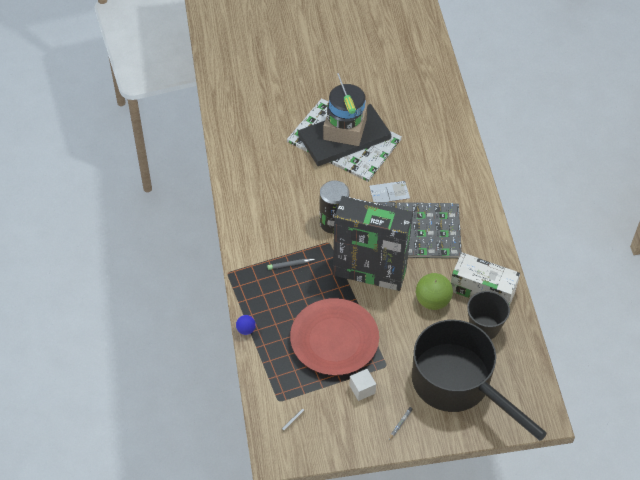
the card seen at column 389, row 192 range from camera: 2.9 m
sensor-to-plate seen at column 334, row 336 distance: 2.6 m
closest to lens, the spot at column 543, row 308 or the can seen at column 340, row 104: the can seen at column 340, row 104
estimated depth of the box seen at column 483, row 278: 2.7 m
the box seen at column 483, row 278 to the card seen at column 389, row 192 dist: 0.4 m
estimated depth of the spot at column 124, row 459: 3.3 m
camera depth of the spot at column 329, row 329: 2.7 m
the spot at column 471, row 401 distance from lens: 2.5 m
